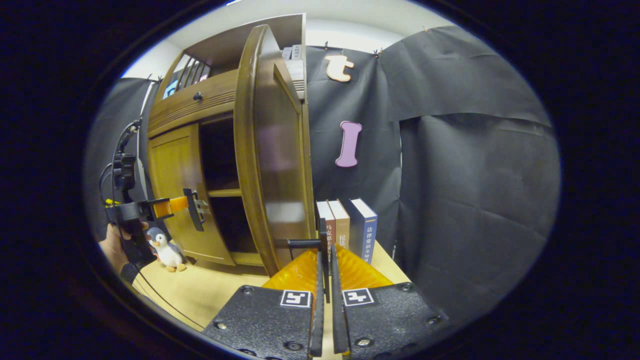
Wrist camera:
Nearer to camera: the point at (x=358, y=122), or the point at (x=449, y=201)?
the point at (x=449, y=201)
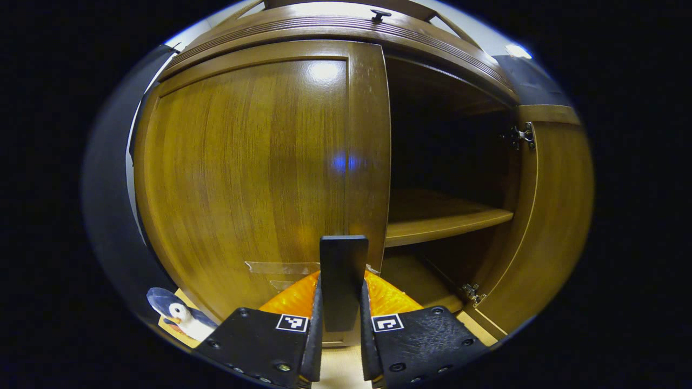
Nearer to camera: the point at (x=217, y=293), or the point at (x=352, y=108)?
the point at (x=352, y=108)
